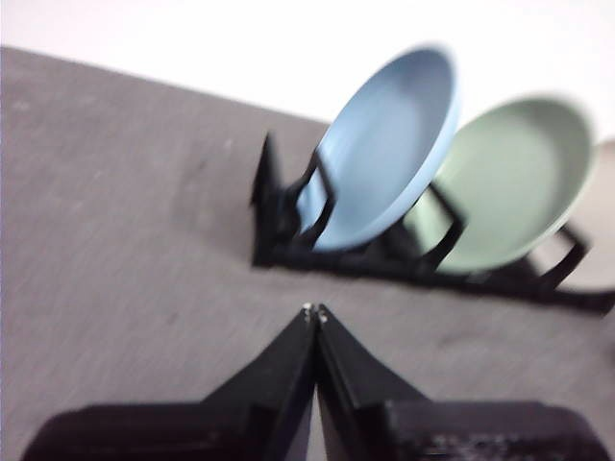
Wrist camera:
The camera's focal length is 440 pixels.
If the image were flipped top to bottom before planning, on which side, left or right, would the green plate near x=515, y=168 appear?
right
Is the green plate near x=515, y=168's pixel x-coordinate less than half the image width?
no
